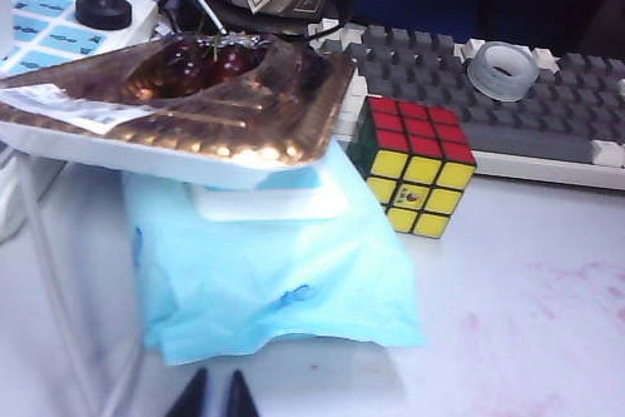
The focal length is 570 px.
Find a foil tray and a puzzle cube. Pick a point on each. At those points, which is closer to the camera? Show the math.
Foil tray: pixel (259, 123), depth ≈ 21.9 cm
Puzzle cube: pixel (410, 152), depth ≈ 30.8 cm
Compare the depths: 21.9 < 30.8
Answer: foil tray
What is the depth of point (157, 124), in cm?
19.9
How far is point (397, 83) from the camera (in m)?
0.410
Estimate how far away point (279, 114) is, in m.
0.236
